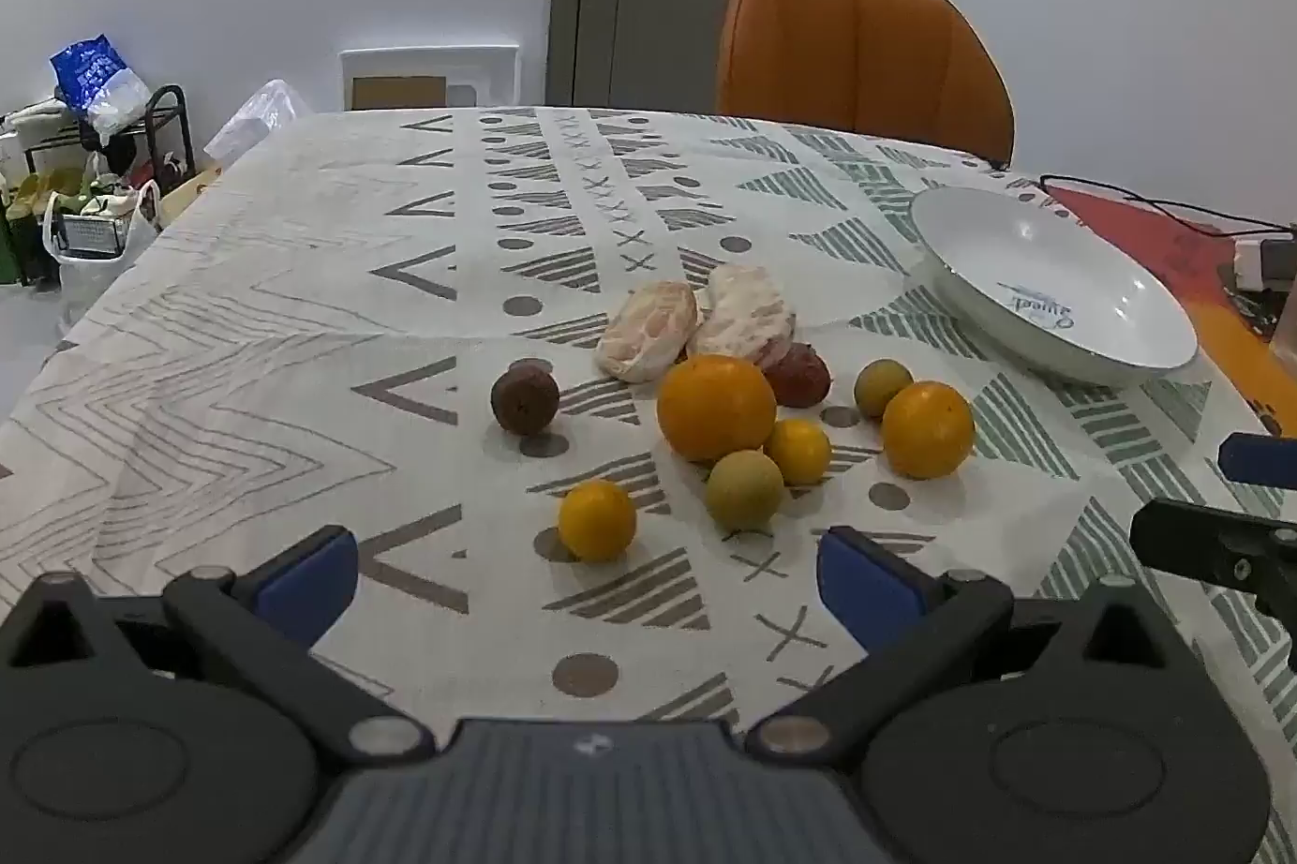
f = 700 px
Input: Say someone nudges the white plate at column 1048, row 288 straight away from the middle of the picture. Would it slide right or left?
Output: right
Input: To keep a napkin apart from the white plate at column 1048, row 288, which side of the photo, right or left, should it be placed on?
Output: left
